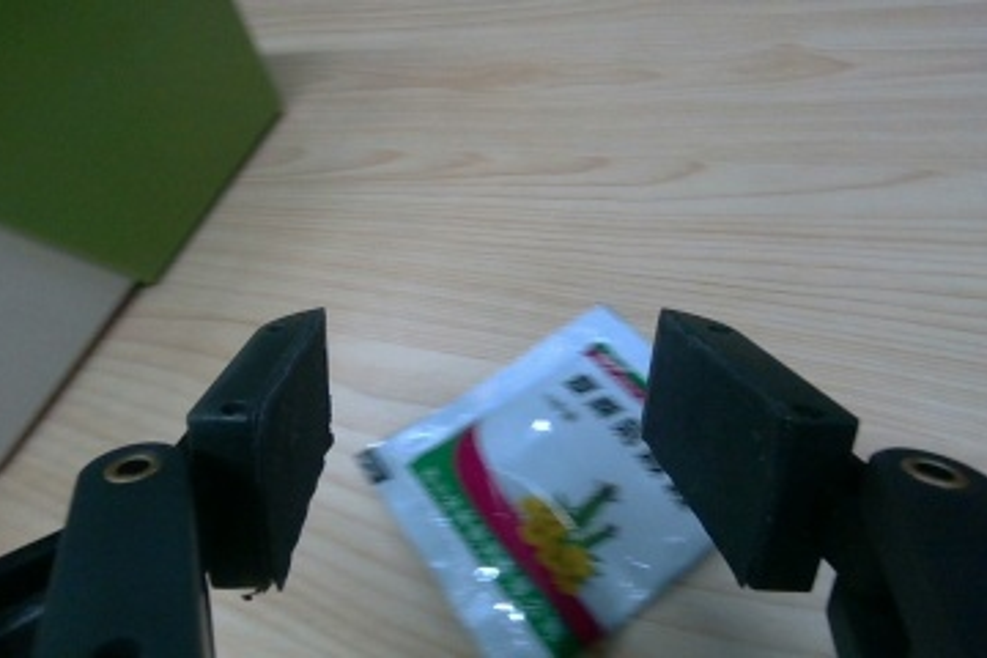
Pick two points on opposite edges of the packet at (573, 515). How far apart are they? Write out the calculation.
Real size ~ 6.7 cm
Opposite edges: (489, 380), (634, 613)
Size in pixels = sqrt((634 - 489)**2 + (613 - 380)**2) = 274 px
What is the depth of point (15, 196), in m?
0.178
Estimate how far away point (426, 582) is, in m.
0.140
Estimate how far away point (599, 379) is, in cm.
15.5
